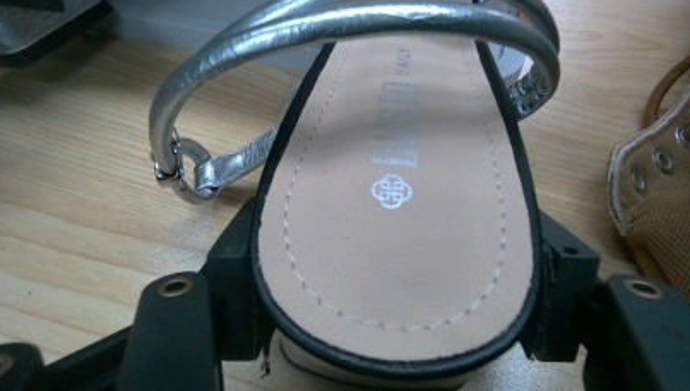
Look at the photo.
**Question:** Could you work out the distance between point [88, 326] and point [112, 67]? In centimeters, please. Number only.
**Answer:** 12.4

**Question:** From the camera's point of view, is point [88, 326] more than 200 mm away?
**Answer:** No

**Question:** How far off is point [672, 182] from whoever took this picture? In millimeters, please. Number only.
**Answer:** 112

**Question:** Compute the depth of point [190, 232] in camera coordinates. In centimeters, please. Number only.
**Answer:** 12.6

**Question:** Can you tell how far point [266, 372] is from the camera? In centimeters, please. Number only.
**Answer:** 9.7

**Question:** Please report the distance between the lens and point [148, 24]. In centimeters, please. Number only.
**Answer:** 17.6

